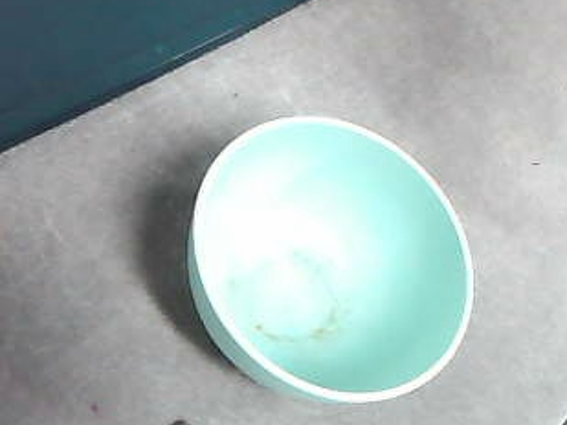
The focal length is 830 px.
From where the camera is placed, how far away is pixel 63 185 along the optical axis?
35.5 centimetres

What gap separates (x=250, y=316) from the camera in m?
0.361

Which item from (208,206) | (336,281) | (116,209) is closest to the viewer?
(208,206)

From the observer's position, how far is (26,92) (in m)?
0.363

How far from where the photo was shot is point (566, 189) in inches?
18.40

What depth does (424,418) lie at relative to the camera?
0.370 meters

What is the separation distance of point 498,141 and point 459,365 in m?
0.141

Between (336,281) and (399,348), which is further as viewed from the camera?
(336,281)

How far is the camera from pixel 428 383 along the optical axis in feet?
1.244

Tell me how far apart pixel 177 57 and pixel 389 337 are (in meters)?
0.163

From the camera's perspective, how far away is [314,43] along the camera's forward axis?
44.4cm

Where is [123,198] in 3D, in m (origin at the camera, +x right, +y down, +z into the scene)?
(-0.066, -0.006, 0.362)

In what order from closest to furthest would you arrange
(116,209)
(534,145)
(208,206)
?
(208,206) < (116,209) < (534,145)

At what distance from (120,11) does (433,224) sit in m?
0.174

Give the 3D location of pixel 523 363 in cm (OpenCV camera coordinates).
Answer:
(12.0, 7.6, 40.4)

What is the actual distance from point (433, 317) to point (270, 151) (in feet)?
0.328

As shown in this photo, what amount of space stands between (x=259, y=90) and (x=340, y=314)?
4.66 inches

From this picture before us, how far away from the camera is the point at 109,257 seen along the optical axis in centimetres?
34.9

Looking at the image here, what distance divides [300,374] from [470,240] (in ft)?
0.440

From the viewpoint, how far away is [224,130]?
0.397 meters

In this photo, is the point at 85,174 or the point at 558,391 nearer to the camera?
the point at 85,174

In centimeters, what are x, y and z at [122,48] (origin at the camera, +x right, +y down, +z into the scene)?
(-7.1, -7.4, 39.1)

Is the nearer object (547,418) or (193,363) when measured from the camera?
(193,363)
